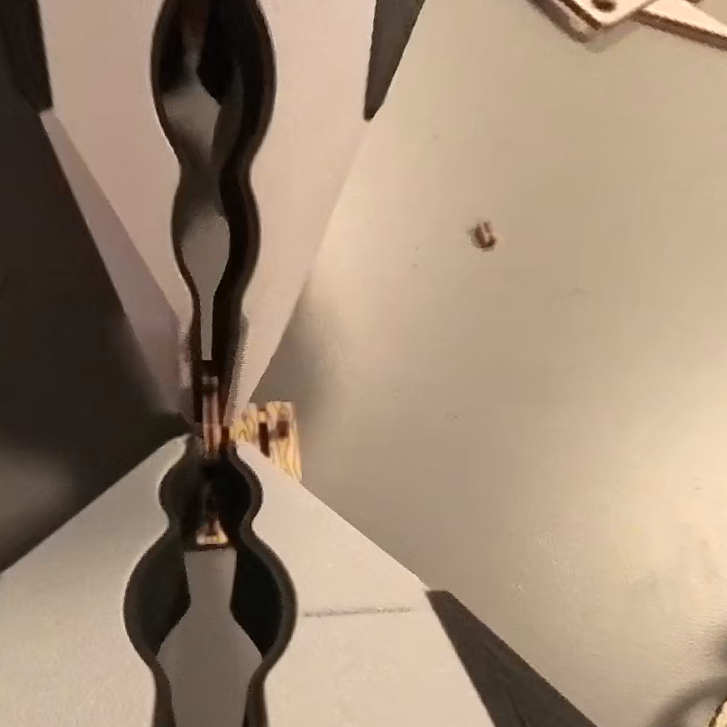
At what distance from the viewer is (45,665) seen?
0.073m

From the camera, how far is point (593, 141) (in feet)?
0.812

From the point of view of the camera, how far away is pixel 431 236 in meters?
0.216

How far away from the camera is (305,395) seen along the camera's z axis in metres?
0.182

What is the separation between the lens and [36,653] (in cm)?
7.5

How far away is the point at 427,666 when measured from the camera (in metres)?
0.082

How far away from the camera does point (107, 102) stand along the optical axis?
0.447 feet

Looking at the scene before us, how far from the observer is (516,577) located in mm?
171

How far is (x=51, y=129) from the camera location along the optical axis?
134 mm
